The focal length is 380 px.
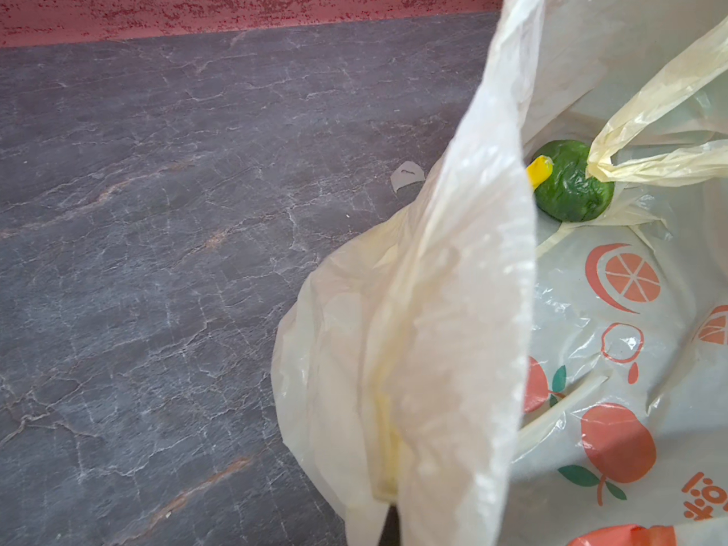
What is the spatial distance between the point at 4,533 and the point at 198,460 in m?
0.09

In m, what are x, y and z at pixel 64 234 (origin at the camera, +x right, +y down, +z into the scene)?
(-0.233, -0.029, 0.343)

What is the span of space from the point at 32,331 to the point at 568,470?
36.0 cm

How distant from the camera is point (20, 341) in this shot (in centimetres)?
29.0

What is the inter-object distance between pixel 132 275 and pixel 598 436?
345mm

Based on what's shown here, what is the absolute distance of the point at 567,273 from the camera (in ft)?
0.85

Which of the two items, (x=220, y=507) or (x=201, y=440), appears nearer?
(x=220, y=507)

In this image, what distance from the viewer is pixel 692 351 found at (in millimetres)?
220

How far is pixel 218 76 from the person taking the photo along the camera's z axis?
476mm

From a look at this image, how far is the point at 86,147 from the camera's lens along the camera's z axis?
1.336 ft

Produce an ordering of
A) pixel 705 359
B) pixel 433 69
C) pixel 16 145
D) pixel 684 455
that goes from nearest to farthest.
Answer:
pixel 684 455
pixel 705 359
pixel 16 145
pixel 433 69

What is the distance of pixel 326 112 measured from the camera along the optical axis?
0.43m

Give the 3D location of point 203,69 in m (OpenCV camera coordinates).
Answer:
(-0.182, -0.224, 0.486)

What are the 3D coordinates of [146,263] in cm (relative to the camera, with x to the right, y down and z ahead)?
(-16.3, -0.7, 32.2)

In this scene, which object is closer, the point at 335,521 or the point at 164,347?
the point at 335,521

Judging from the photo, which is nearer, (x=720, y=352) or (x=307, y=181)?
(x=720, y=352)

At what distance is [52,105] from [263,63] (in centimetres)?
21.7

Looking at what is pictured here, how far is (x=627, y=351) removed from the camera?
0.785 feet

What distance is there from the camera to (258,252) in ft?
1.06

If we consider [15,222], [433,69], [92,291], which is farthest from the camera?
[433,69]

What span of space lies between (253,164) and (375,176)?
116 mm

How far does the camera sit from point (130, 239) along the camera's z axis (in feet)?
1.11

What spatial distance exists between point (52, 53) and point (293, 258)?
16.74 inches
